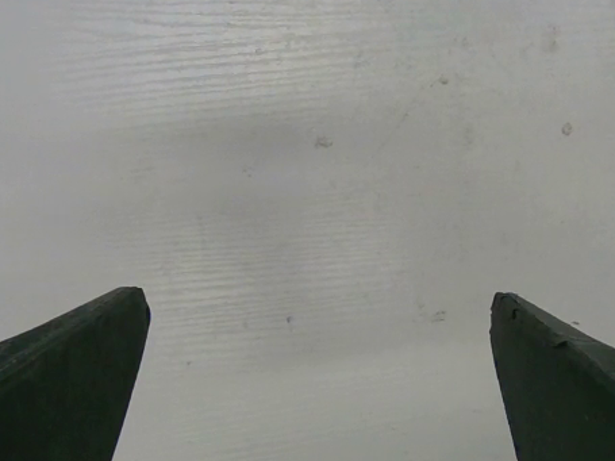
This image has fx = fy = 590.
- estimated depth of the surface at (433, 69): 30.4 centimetres
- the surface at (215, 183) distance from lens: 30.5 centimetres
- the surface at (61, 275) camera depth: 30.7 centimetres
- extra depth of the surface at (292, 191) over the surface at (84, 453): 19.5 centimetres
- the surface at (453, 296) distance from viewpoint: 33.4 centimetres
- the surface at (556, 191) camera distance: 32.6 centimetres
